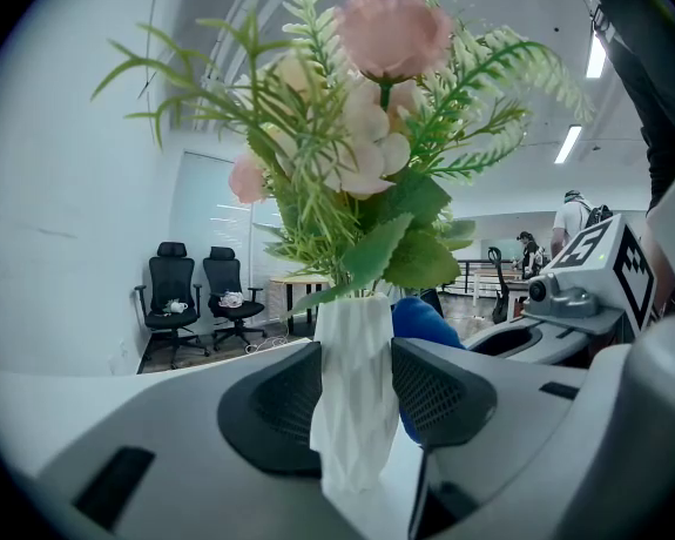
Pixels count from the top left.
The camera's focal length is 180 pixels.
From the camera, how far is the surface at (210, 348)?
Estimated at 1699mm.

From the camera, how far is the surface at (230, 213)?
Estimated at 2182mm.

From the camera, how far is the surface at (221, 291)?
Estimated at 1975mm.

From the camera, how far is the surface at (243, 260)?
Estimated at 2391mm.

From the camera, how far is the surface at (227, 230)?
Estimated at 2179mm.

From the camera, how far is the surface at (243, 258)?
Estimated at 2390mm.

